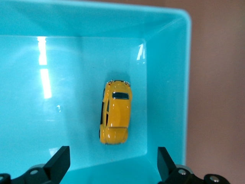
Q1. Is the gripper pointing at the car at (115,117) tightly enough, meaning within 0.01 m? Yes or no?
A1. no

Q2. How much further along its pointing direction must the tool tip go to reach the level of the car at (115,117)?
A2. The along-axis distance from the fingertips to the car at (115,117) works out to 0.061 m.

